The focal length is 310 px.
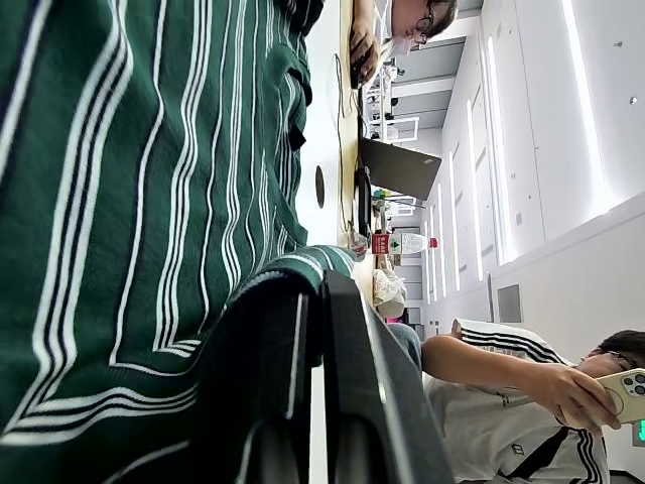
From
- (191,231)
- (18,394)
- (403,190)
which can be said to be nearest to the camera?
(18,394)

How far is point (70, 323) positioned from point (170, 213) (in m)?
0.048

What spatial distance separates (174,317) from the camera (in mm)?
111

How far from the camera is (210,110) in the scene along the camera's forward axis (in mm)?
133

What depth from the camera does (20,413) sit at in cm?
6.8

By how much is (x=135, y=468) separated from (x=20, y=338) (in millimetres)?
43

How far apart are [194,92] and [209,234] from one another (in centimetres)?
5.7

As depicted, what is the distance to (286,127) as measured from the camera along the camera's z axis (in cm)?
22.5

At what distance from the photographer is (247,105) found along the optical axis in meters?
0.169

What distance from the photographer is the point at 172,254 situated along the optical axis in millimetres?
112

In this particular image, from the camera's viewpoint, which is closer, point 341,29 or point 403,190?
point 341,29

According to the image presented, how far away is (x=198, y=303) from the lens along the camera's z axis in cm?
12.4

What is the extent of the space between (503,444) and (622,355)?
36.9 cm

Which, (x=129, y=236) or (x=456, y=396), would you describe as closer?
(x=129, y=236)

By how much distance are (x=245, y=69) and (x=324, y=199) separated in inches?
9.10

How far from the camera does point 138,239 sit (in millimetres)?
98

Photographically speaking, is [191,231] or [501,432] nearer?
[191,231]

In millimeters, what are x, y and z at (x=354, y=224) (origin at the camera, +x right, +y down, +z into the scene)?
(80, -86, 712)

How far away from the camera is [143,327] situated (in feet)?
0.324

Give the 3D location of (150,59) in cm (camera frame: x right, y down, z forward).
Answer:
(-5.7, -6.7, 10.2)

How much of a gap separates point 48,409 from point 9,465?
1.3 cm

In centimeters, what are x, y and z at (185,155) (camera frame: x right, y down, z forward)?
(-5.1, -4.0, 11.7)

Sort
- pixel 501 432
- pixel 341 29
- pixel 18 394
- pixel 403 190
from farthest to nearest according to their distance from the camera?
pixel 403 190
pixel 501 432
pixel 341 29
pixel 18 394
